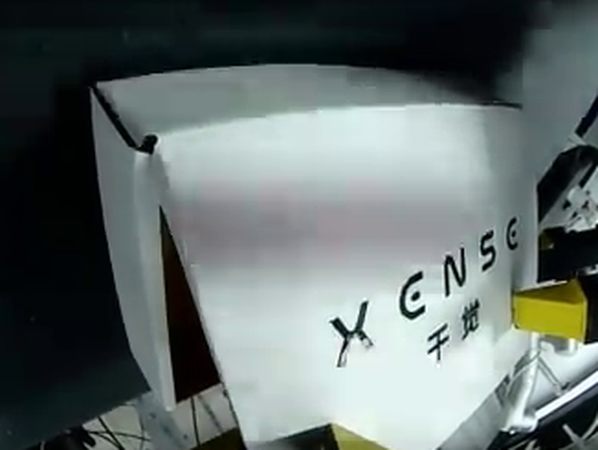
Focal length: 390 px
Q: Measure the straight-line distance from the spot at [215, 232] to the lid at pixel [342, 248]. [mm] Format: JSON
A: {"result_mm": 37}
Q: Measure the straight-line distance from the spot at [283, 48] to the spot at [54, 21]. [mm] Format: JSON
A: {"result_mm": 74}
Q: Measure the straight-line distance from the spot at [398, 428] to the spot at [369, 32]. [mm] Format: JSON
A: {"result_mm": 157}
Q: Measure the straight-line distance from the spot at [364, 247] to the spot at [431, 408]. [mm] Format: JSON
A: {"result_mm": 93}
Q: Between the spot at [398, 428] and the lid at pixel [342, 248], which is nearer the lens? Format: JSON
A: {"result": "lid at pixel [342, 248]"}
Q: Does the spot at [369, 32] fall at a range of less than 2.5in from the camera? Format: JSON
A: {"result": false}
